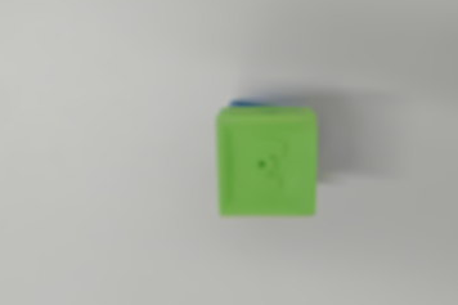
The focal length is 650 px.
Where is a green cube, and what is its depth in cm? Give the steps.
Position in the image: (268, 143)
Edge pixels: (219, 160), (317, 160)
Size in pixels = 317 - 219 = 98 px
Real size ≈ 5.3 cm
Distance from the camera = focal length × real size / size in pixels = 650 × 5.3 / 98 = 35.2 cm
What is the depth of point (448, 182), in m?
0.462
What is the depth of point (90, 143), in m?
0.457
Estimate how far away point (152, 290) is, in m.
0.487
